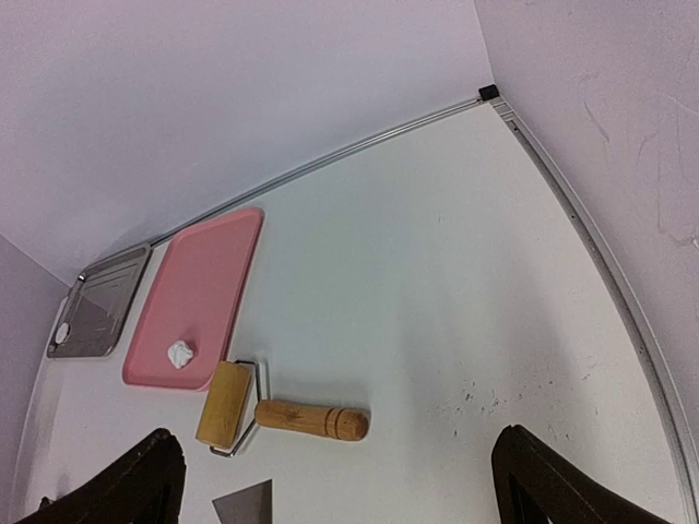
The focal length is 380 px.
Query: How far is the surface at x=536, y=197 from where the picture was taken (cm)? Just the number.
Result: 37.3
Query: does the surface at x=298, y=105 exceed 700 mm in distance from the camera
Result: No.
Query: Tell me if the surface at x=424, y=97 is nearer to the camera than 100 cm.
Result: Yes.
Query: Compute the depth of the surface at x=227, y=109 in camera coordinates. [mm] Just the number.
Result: 558
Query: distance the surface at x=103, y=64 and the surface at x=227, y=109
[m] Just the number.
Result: 0.227
